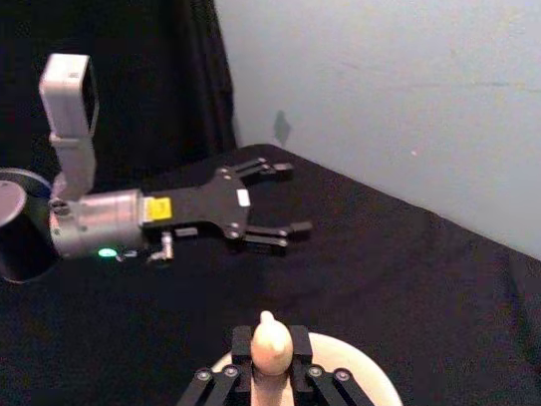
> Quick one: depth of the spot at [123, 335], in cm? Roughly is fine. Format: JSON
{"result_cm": 40}
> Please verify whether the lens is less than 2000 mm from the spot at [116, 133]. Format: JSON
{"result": true}
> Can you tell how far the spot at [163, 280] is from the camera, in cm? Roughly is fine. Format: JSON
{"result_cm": 48}
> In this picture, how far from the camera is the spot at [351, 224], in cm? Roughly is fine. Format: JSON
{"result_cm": 54}
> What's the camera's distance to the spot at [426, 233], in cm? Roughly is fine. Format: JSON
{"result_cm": 50}
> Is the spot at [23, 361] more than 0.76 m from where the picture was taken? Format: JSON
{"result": false}
